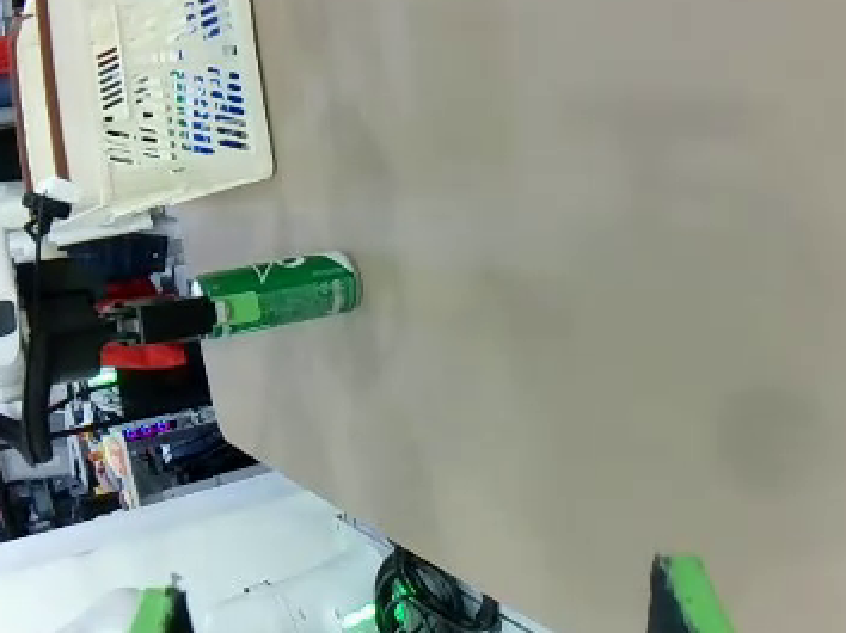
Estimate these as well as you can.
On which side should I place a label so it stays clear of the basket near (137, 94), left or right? Right
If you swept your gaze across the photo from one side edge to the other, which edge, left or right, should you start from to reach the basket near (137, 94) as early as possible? Left
